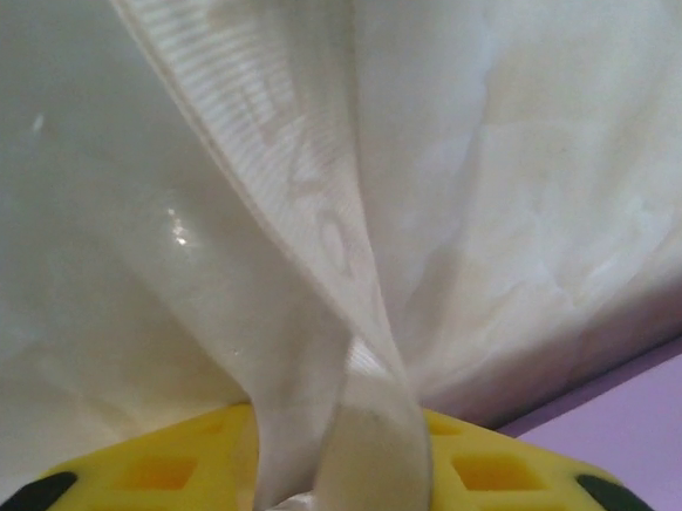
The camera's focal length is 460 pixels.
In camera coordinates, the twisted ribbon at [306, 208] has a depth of 0.062 meters.
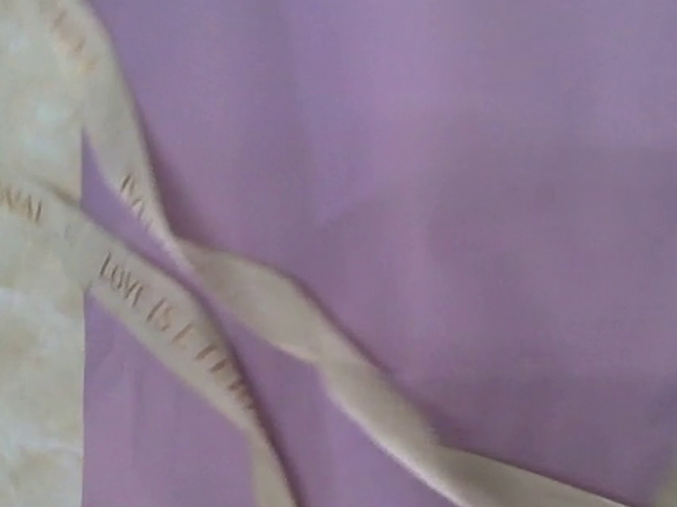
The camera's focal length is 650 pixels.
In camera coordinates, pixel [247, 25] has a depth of 0.246 meters.
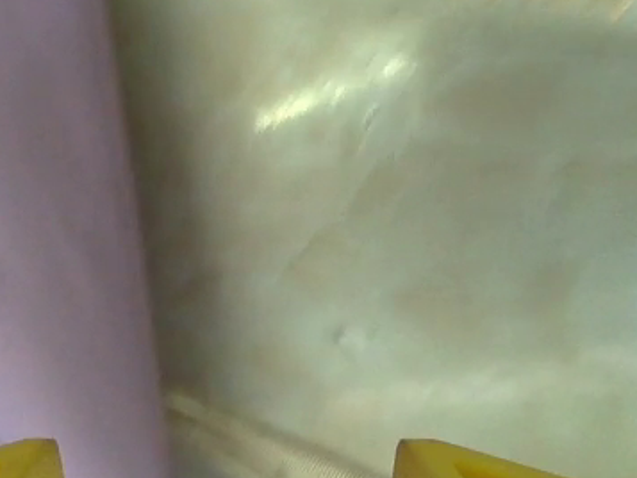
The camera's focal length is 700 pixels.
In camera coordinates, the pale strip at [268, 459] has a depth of 0.215 meters.
